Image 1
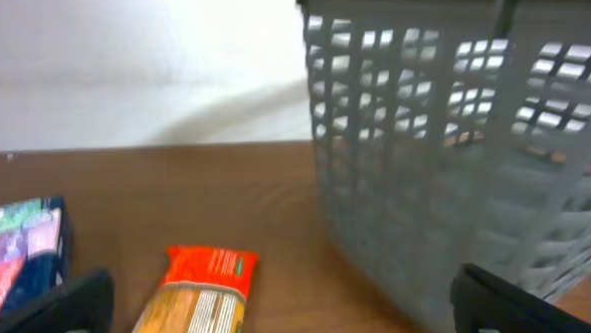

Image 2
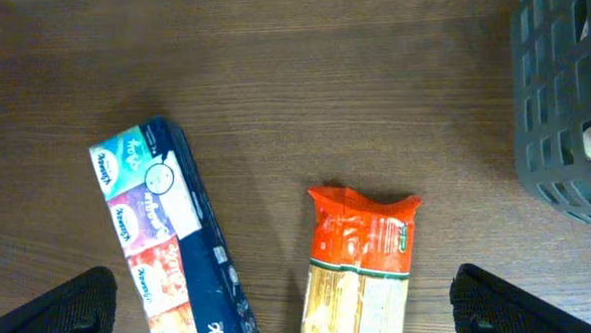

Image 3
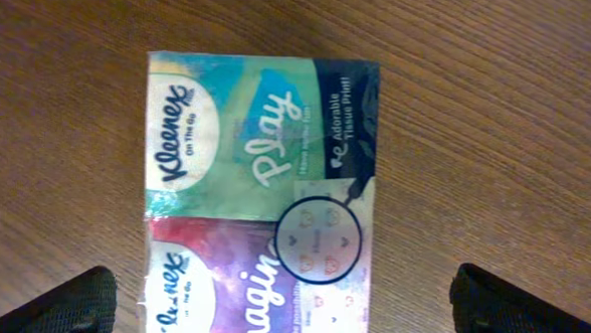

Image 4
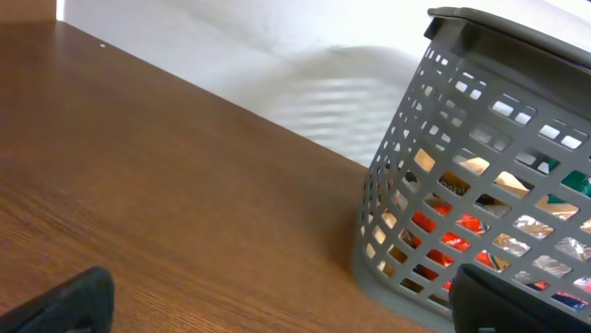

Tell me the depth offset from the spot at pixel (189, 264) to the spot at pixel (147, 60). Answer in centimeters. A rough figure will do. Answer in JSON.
{"estimate_cm": 33}

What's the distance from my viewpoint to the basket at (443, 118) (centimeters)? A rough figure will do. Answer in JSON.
{"estimate_cm": 27}

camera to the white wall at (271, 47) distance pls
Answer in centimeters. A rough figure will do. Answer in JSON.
{"estimate_cm": 58}

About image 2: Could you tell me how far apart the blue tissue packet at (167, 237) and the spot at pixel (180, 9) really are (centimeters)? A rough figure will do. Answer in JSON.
{"estimate_cm": 26}

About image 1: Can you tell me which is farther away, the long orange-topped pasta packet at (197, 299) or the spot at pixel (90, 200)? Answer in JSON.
{"estimate": "spot at pixel (90, 200)"}

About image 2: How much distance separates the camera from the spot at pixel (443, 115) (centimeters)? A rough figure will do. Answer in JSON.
{"estimate_cm": 30}

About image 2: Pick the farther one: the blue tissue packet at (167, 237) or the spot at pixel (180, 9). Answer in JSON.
{"estimate": "spot at pixel (180, 9)"}

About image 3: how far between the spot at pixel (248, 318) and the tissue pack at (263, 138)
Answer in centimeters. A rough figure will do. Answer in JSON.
{"estimate_cm": 6}

